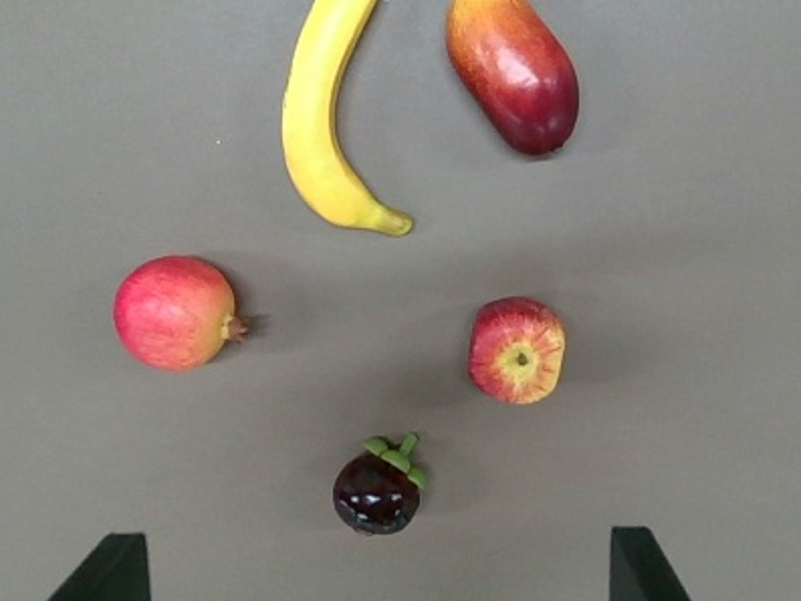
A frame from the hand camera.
Which way in the image would the banana need to slide to cover the oval fruit located at x=511, y=61, right or left?
(A) right (B) left
(A)
A robot computes the horizontal offset from the apple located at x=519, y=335 to the banana in image pixels, with x increasing rightward. Is that offset negative or positive?
(A) negative (B) positive
(A)
If the photo were cut along a vertical line running between the dark purple fruit located at x=376, y=487 and the apple, which piece would hold the dark purple fruit located at x=376, y=487, the left or right one?
(A) right (B) left
(B)
To line the dark purple fruit located at x=376, y=487 up horizontally with the oval fruit located at x=511, y=61 in the image, which way should it not slide, left or right?
(A) right (B) left
(B)
